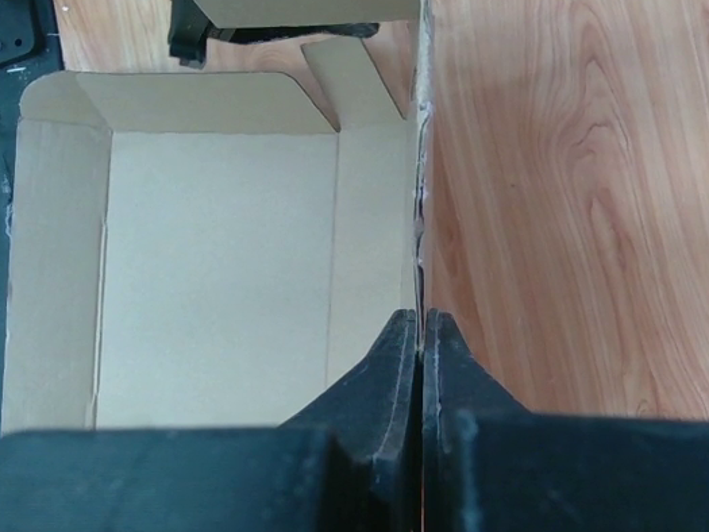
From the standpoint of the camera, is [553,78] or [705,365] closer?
[705,365]

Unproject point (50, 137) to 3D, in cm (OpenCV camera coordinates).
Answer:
(-19.8, -8.5, 40.2)

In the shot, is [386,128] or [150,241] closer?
[386,128]

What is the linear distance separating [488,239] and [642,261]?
93 millimetres

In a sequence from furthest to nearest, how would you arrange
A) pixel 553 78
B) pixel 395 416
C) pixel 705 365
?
pixel 553 78 → pixel 705 365 → pixel 395 416

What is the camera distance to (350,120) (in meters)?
0.379

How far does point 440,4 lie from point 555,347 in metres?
0.230

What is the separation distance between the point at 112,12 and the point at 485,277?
13.47 inches

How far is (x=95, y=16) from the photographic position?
458 mm

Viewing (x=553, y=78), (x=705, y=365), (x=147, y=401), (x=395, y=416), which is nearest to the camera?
(x=395, y=416)

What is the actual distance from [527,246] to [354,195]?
0.384ft

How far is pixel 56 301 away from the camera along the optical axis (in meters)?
0.412

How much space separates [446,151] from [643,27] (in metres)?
0.139

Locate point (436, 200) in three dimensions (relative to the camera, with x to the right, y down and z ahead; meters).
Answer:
(0.054, -0.042, 0.368)

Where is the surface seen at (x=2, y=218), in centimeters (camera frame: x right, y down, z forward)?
(-27.2, -3.7, 48.0)

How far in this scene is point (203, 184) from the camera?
0.409 meters

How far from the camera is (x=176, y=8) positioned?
23.4cm

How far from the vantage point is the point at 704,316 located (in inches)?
12.40

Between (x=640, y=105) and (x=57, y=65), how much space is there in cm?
42.5

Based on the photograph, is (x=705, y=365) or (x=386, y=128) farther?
(x=386, y=128)

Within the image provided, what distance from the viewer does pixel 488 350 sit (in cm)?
35.8

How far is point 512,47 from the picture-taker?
35.1 cm

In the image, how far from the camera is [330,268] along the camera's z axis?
0.388 meters
